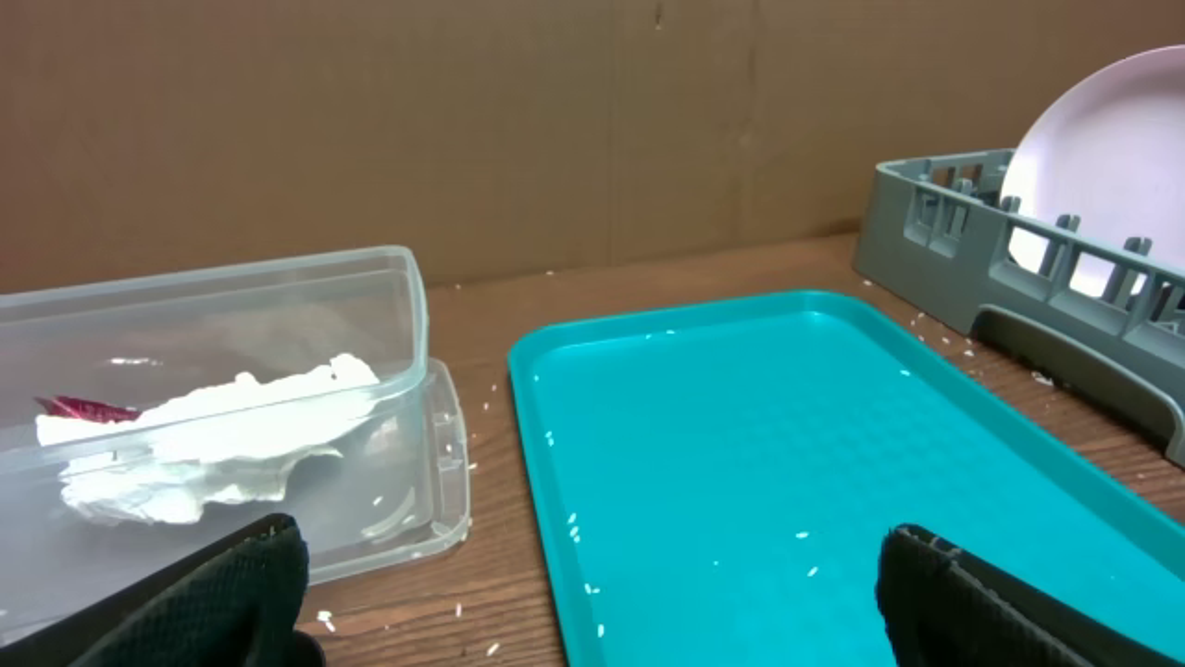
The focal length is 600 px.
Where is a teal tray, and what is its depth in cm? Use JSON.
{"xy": [750, 428], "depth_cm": 39.0}
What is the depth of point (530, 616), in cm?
27.8
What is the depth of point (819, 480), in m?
0.35
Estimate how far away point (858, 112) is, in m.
0.63
